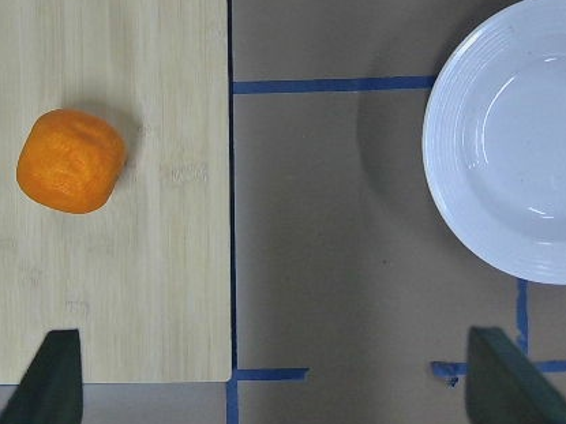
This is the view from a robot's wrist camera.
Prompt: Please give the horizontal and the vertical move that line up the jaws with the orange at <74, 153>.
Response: 4.5 in left and 0.1 in up

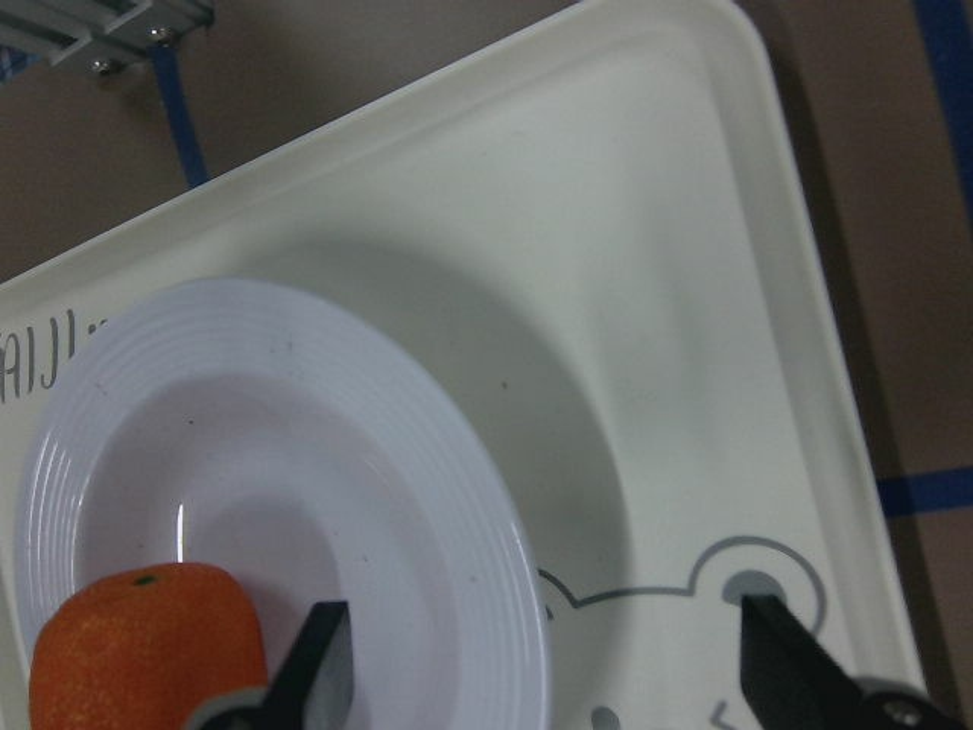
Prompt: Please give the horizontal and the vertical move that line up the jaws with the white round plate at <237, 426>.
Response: 4.1 in left and 1.0 in up

